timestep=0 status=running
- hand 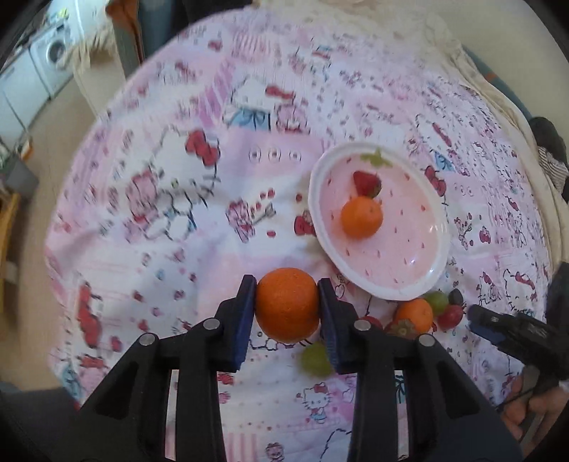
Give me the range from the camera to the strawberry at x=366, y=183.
Along the camera's viewing axis, the strawberry at x=366, y=183 is 0.235 metres out.
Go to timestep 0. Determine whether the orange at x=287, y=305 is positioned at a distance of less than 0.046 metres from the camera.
nope
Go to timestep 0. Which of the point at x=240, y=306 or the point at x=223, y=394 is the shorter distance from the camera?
Of the point at x=240, y=306 and the point at x=223, y=394, nearest the camera position is the point at x=240, y=306.
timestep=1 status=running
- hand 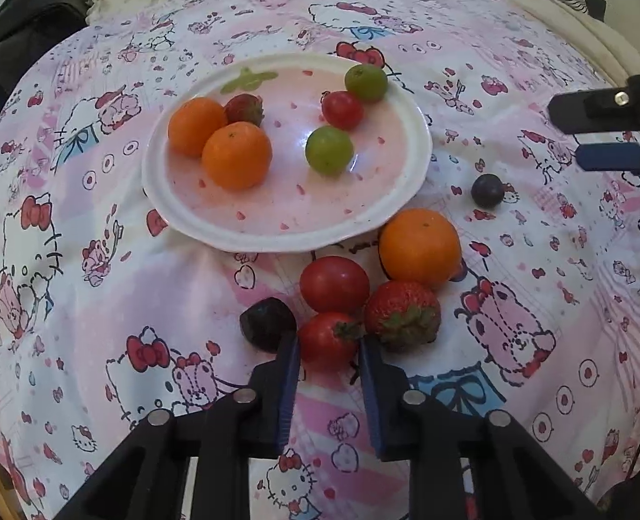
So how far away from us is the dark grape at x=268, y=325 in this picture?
The range from the camera to the dark grape at x=268, y=325 is 0.126 metres.
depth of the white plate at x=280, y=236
As far as I can tell, the white plate at x=280, y=236 is 0.145 metres from the camera.
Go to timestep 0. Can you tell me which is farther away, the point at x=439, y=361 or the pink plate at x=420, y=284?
In terms of distance to the camera, between the point at x=439, y=361 and the pink plate at x=420, y=284 the larger belongs to the pink plate at x=420, y=284.
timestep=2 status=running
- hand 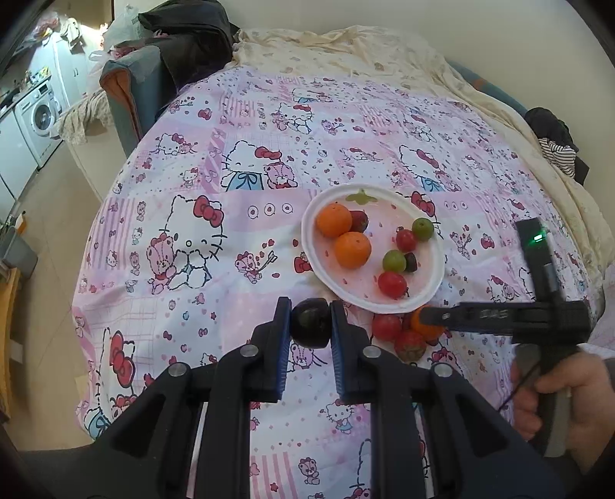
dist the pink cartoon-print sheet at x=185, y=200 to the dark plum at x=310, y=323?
The vector from the pink cartoon-print sheet at x=185, y=200 to the dark plum at x=310, y=323 has a length of 0.246 metres.
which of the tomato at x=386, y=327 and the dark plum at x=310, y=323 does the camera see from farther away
Between the tomato at x=386, y=327 and the dark plum at x=310, y=323, the greater distance from the camera belongs to the tomato.
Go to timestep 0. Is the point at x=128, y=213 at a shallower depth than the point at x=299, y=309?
nope
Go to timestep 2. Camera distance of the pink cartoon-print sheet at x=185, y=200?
The pink cartoon-print sheet at x=185, y=200 sits 0.268 metres from the camera.
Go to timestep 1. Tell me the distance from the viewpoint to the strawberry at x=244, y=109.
Along the camera's viewing axis, the strawberry at x=244, y=109 is 0.181 metres out.
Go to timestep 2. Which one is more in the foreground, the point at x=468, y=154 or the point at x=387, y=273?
For the point at x=468, y=154 versus the point at x=387, y=273, closer to the camera is the point at x=387, y=273.
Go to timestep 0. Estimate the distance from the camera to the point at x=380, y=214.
Seen from the camera, the point at x=380, y=214 lies at a depth of 0.209 metres.
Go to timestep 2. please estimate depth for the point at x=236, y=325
The point at x=236, y=325 lies at roughly 0.211 metres from the camera.
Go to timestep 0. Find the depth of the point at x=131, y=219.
The z-distance from the camera to the point at x=131, y=219 is 0.181 metres.
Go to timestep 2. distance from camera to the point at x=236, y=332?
The distance from the camera to the point at x=236, y=332 comes out to 0.207 metres.
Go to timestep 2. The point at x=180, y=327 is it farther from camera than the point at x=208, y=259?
nope
